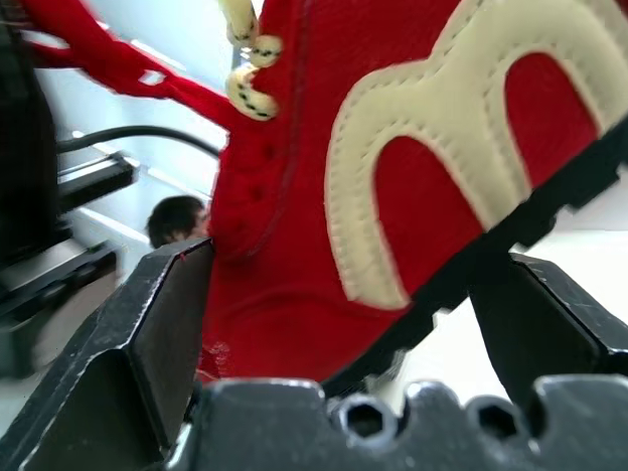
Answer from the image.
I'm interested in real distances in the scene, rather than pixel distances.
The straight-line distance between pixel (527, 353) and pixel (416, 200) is 3.7 cm.
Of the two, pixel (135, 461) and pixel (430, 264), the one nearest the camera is pixel (135, 461).
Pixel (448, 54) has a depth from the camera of 7.3 cm.
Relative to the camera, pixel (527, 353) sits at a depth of 7.8 cm.
